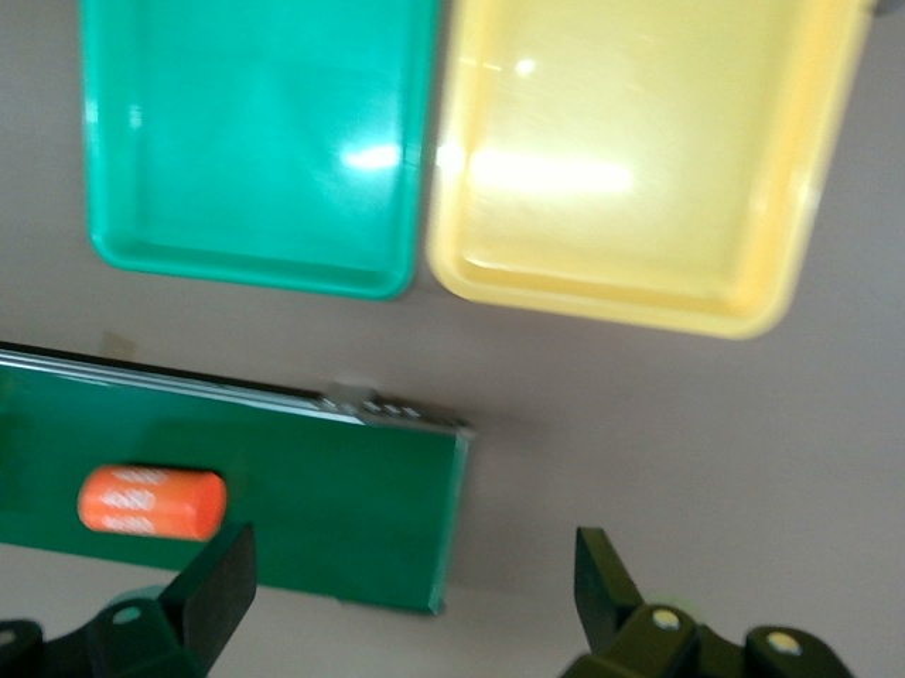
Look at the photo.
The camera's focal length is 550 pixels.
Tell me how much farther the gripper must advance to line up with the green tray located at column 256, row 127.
Approx. 28.0cm.
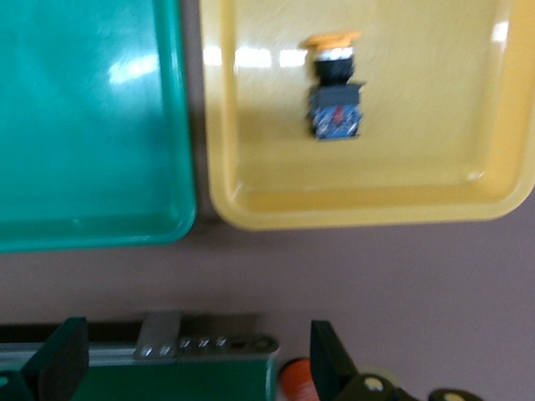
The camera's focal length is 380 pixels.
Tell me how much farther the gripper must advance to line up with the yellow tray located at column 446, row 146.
Approx. 16.8cm.
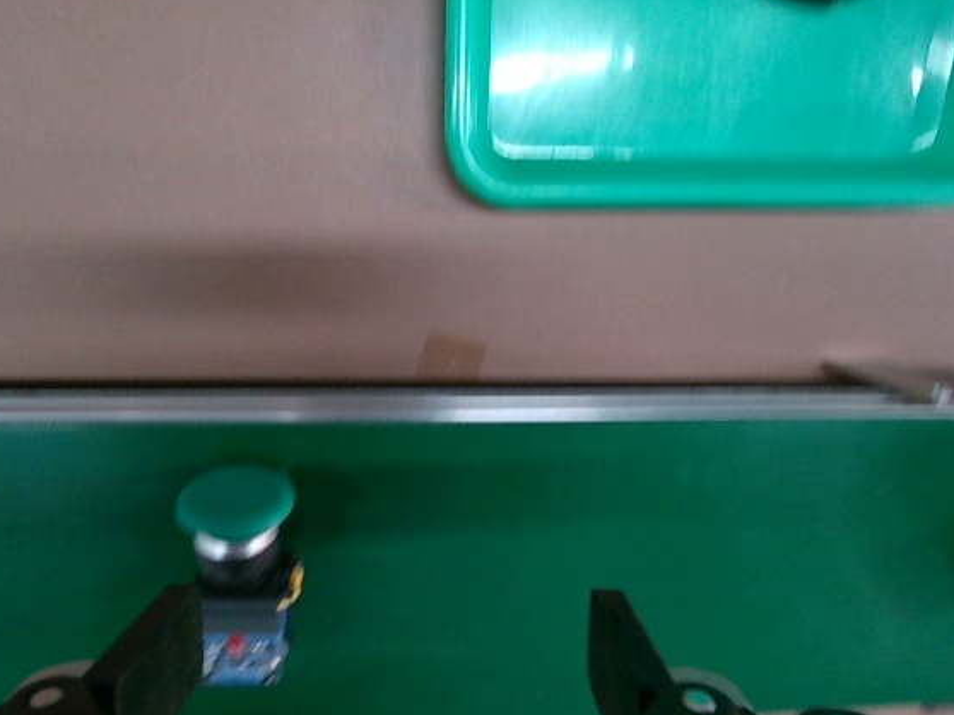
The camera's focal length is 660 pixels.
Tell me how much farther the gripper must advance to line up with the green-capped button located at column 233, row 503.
Approx. 7.8cm.
